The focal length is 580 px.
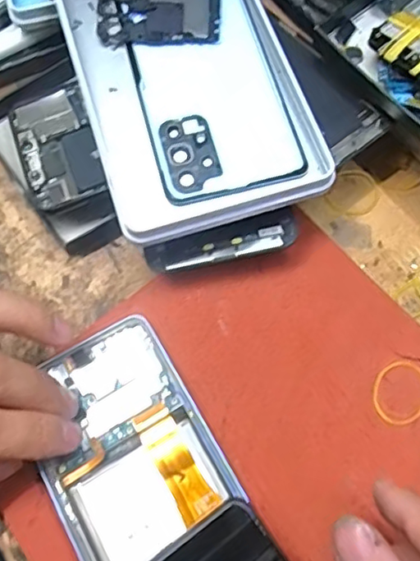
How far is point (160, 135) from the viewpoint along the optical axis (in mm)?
279

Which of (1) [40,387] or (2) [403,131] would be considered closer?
(1) [40,387]

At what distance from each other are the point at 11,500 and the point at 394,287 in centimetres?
20.9

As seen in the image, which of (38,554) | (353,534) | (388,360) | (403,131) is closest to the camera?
(353,534)

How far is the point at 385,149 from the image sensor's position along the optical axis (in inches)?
12.52

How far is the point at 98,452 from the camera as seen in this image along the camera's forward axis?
0.260 meters

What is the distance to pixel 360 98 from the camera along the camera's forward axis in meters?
0.295

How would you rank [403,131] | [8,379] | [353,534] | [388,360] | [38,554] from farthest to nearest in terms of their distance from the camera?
[403,131]
[388,360]
[38,554]
[8,379]
[353,534]

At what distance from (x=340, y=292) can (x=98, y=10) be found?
0.640ft

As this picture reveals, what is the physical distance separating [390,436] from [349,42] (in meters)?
0.192

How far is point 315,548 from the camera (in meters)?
0.258

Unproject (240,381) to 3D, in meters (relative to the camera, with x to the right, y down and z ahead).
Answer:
(0.014, 0.048, 0.279)

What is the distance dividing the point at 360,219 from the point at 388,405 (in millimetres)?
96

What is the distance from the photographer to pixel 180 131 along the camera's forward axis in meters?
0.280

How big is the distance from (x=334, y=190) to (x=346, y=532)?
174 millimetres

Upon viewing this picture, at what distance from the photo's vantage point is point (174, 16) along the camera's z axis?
296mm

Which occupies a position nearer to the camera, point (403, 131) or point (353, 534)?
point (353, 534)

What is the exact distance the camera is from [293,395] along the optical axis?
0.278 meters

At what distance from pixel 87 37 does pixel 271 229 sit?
0.141 meters

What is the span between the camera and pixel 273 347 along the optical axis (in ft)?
0.934

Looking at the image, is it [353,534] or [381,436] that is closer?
[353,534]

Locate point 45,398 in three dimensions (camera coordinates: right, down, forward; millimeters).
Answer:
(-68, 49, 239)

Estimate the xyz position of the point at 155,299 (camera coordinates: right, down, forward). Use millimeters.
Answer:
(-27, 9, 290)
